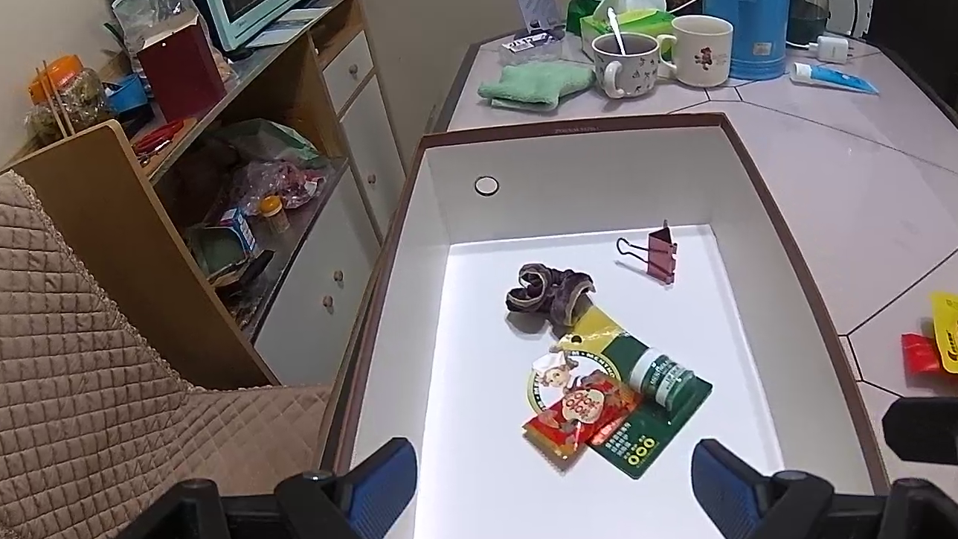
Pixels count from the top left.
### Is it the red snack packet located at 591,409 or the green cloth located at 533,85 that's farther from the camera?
the green cloth

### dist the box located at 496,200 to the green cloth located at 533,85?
27.8 cm

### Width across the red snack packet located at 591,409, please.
3.9 cm

